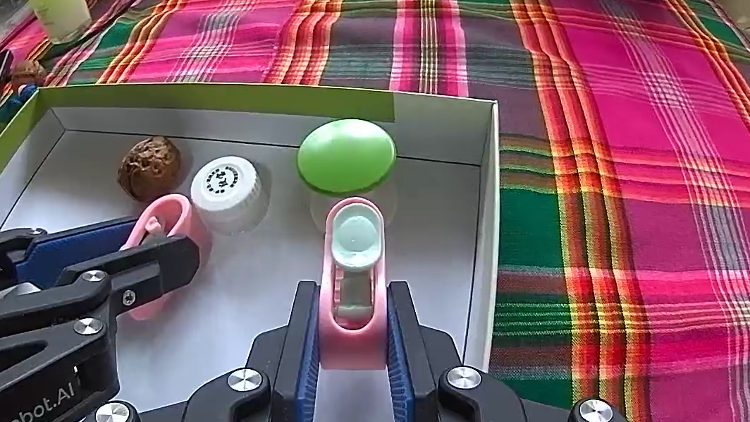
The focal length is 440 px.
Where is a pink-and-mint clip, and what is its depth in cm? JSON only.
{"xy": [352, 291], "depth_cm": 11.5}
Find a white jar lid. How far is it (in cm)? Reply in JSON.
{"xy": [227, 193], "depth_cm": 15.5}
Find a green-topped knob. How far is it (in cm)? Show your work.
Location: (344, 157)
Opposite edges: (297, 158), (395, 158)
Span in the image = 395 − 297 = 98 px
Actual span ≈ 3.3 cm
Depth = focal length × actual span / span in the image = 440 × 3.3 / 98 = 14.8 cm
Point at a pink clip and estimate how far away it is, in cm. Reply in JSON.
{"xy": [172, 214], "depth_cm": 15.7}
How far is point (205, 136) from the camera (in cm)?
19.8
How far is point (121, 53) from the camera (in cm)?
27.4
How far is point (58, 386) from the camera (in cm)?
6.6
